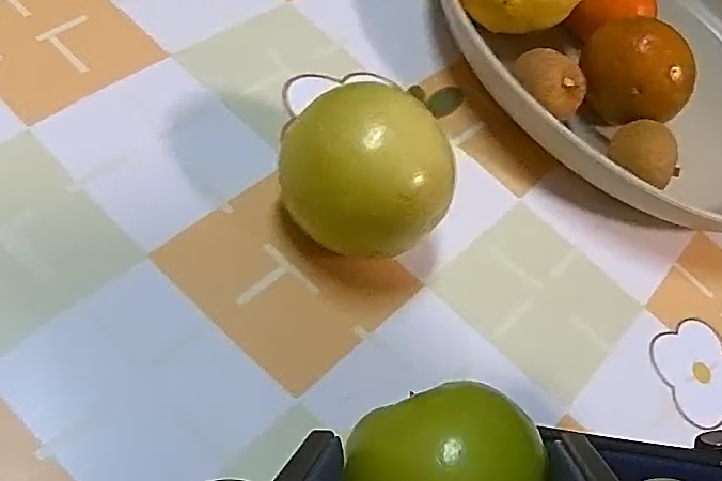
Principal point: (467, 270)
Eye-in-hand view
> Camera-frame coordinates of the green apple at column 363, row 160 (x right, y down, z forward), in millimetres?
(-19, -26, 198)
